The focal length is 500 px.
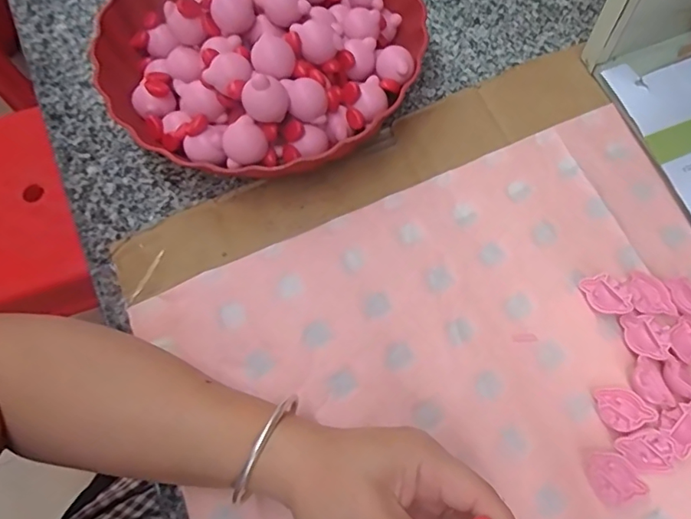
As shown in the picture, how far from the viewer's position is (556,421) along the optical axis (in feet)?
1.009

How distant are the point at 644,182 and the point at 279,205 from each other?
0.923 ft

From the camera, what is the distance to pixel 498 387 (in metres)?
0.322

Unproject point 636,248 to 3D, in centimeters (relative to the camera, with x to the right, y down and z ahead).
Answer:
(21.2, -0.8, 33.6)

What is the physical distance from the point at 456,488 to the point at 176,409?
15.4 cm

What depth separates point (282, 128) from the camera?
14.30 inches

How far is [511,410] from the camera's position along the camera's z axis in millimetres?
315

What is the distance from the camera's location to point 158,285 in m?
0.377

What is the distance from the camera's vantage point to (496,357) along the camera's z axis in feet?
1.084

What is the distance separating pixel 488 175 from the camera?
0.377 meters

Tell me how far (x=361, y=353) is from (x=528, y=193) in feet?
0.565

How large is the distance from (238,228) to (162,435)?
0.506ft

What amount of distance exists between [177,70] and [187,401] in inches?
10.04

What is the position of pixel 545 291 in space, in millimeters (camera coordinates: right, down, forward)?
(144, 23, 341)

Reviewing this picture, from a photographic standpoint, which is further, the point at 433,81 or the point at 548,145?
the point at 433,81

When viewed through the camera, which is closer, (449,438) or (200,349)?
(449,438)

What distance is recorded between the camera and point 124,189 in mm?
415

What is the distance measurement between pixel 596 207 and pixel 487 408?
0.561 ft

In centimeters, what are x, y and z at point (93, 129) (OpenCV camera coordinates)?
(-19.4, -10.2, 43.7)

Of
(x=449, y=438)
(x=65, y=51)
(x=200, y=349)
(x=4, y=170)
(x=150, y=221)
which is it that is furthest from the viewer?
(x=4, y=170)

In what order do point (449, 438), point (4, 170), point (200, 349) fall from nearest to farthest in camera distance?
1. point (449, 438)
2. point (200, 349)
3. point (4, 170)

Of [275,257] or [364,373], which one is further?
[275,257]

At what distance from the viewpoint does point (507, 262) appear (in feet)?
1.151
